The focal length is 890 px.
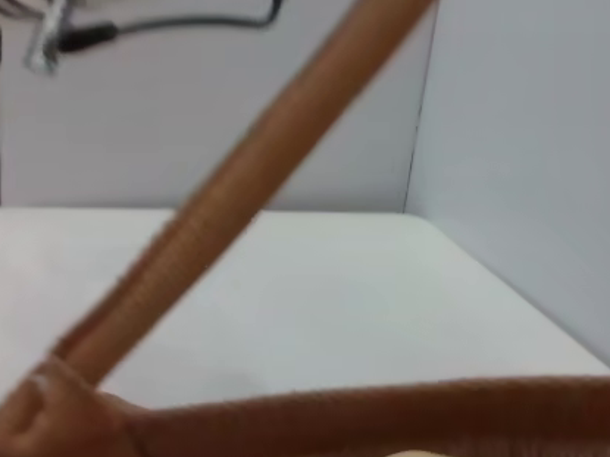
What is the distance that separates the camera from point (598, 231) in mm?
645

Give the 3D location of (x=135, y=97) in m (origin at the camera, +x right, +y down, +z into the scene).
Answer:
(-0.149, -0.115, 0.775)

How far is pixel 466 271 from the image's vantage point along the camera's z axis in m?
0.737

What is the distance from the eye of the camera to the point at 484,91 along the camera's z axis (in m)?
0.785

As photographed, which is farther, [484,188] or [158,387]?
[484,188]

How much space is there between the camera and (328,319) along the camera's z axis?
0.611 metres

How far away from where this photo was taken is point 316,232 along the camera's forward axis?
0.777 meters

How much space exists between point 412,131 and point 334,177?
0.092m

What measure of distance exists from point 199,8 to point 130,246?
0.228m

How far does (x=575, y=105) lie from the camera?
67.0 centimetres

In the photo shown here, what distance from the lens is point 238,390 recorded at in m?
0.508

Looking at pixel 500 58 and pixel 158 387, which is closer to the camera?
pixel 158 387

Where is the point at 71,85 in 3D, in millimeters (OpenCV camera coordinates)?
(-200, -122, 751)

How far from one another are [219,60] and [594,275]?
0.365m

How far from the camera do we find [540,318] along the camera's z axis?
66.6 cm

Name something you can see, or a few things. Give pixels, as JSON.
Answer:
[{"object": "raised handle", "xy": [269, 181]}]

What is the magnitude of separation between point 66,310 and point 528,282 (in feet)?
1.190
